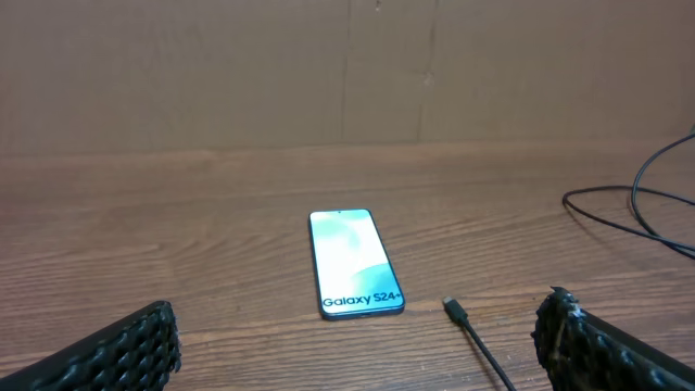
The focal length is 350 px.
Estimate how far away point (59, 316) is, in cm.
28.7
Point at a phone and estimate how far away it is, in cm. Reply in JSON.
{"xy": [361, 292], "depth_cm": 31.6}
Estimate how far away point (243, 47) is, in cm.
52.4
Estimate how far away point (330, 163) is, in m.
0.555
